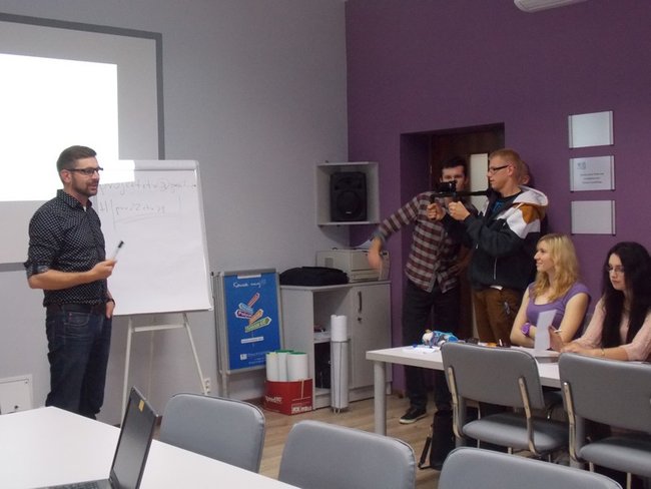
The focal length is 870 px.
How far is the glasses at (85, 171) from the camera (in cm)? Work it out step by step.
Endpoints: (68, 171), (103, 169)
True span ≈ 17.2 cm
Apparent span = √((103 - 68)² + (171 - 169)²) = 35 px
Distance from the camera = focal length · true span / apparent span = 870 · 17.2 / 35 = 427.5 cm
